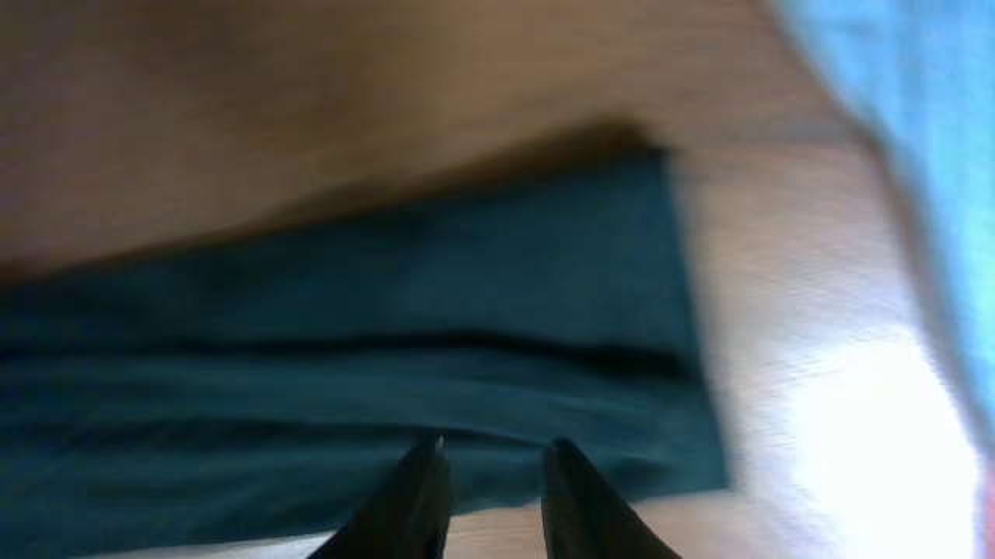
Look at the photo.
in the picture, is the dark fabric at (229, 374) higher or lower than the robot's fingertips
higher
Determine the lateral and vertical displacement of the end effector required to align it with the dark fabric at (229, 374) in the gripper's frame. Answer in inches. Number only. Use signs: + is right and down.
[-4.5, 2.3]
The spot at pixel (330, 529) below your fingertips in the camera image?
yes
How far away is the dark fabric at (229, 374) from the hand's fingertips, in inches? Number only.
6.6
